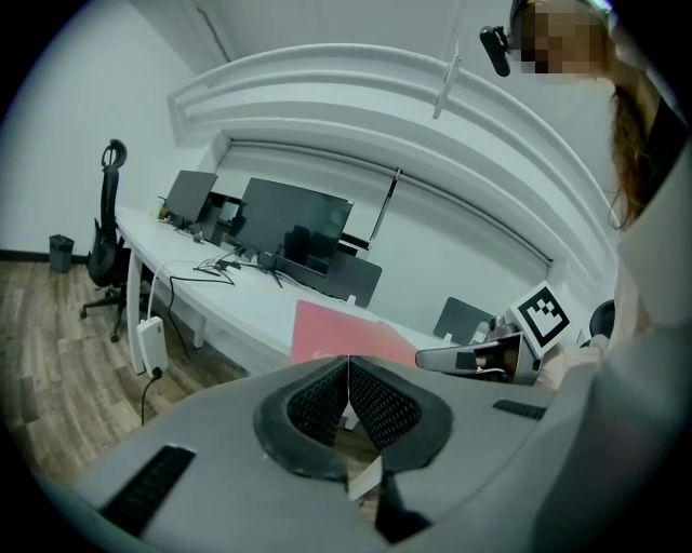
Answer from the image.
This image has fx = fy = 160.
- how far is the pink mat at (347, 333) from the point at (255, 196) in real life
- 82.4 centimeters
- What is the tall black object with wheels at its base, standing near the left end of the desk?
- It is an office chair.
- Please compute the straight-line distance between the point at (458, 178) and the point at (213, 344).
- 217.7 centimeters
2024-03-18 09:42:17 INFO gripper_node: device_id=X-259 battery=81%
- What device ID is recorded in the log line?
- The device ID is X-259.
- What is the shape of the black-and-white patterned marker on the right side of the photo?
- The marker is square.
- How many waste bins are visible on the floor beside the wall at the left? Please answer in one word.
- One.
- is the pink mat at (347, 333) further away than 23 centimeters from cam
(Y/N)
- Y
